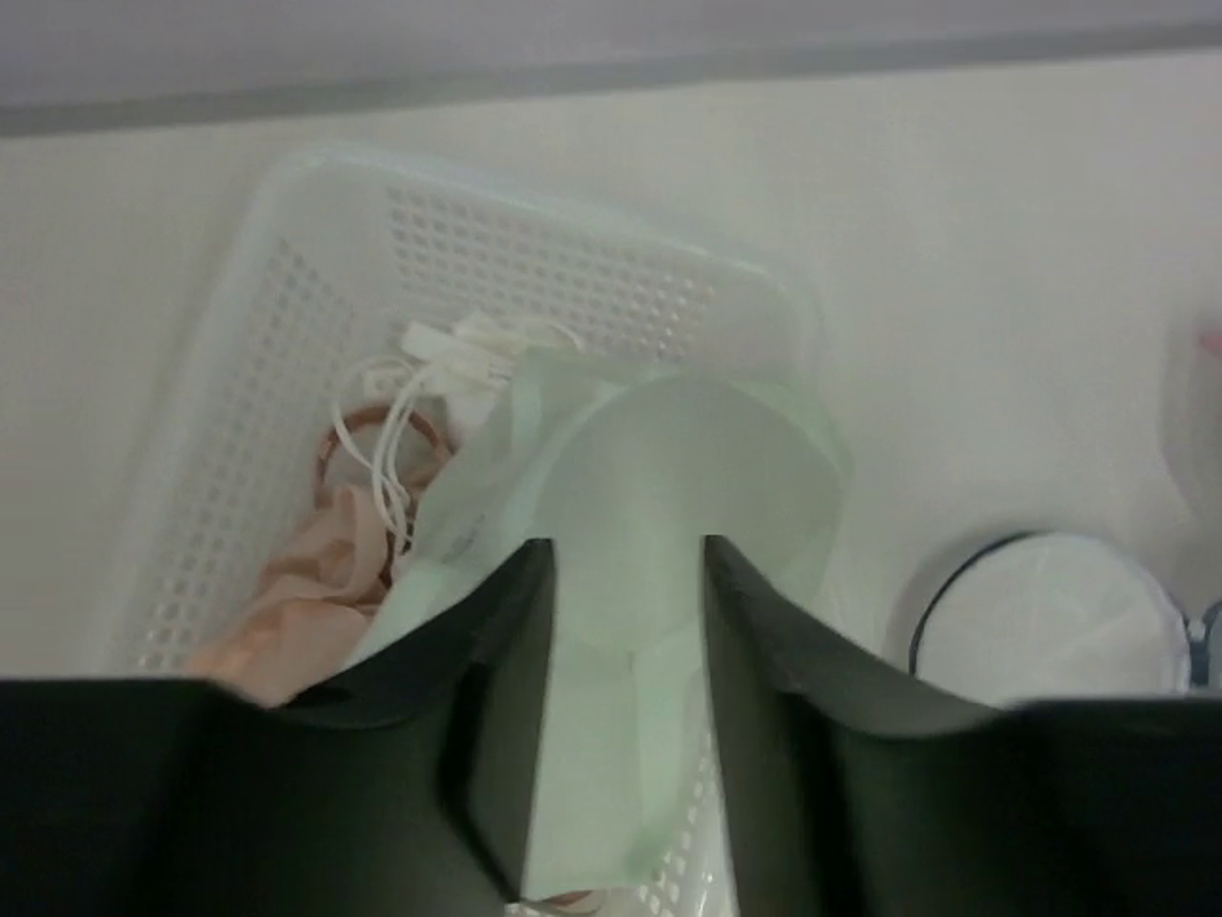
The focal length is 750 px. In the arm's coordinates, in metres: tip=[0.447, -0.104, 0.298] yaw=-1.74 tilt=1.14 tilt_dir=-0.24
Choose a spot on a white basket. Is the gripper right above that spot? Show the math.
White basket: at (358, 243)
Spot straight below the gripper: (577, 610)
Error right in the image ≈ -0.110 m
Error up in the image ≈ 0.182 m
Image right, in the arm's axes = (cos(yaw), sin(yaw)) = (cos(-1.74), sin(-1.74)) = (-0.168, -0.986)
Image up, in the arm's axes = (-sin(yaw), cos(yaw)) = (0.986, -0.168)
Move = error right × image right + error up × image up = -0.110 × (-0.168, -0.986) + 0.182 × (0.986, -0.168) = (0.198, 0.078) m
New position = tip + move = (0.447, -0.104) + (0.198, 0.078) = (0.645, -0.026) m
Distance to move = √(0.198² + 0.078²) = 0.213 m
Lined up (within 0.02 m)? 0.213 ≥ 0.02, so no
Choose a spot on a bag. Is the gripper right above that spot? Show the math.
Bag: at (613, 459)
Spot straight below the gripper: (577, 610)
Error right in the image ≈ 0.018 m
Error up in the image ≈ 0.072 m
Image right, in the arm's axes = (cos(yaw), sin(yaw)) = (cos(-1.74), sin(-1.74)) = (-0.168, -0.986)
Image up, in the arm's axes = (-sin(yaw), cos(yaw)) = (0.986, -0.168)
Move = error right × image right + error up × image up = 0.018 × (-0.168, -0.986) + 0.072 × (0.986, -0.168) = (0.068, -0.030) m
New position = tip + move = (0.447, -0.104) + (0.068, -0.030) = (0.515, -0.134) m
Distance to move = √(0.068² + (-0.030)²) = 0.074 m
Lined up (within 0.02 m)? 0.074 ≥ 0.02, so no
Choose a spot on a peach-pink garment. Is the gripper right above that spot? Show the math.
Peach-pink garment: at (319, 593)
Spot straight below the gripper: (577, 610)
Error right in the image ≈ -0.111 m
Error up in the image ≈ 0.008 m
Image right, in the arm's axes = (cos(yaw), sin(yaw)) = (cos(-1.74), sin(-1.74)) = (-0.168, -0.986)
Image up, in the arm's axes = (-sin(yaw), cos(yaw)) = (0.986, -0.168)
Move = error right × image right + error up × image up = -0.111 × (-0.168, -0.986) + 0.008 × (0.986, -0.168) = (0.027, 0.108) m
New position = tip + move = (0.447, -0.104) + (0.027, 0.108) = (0.474, 0.004) m
Distance to move = √(0.027² + 0.108²) = 0.111 m
Lined up (within 0.02 m)? 0.111 ≥ 0.02, so no
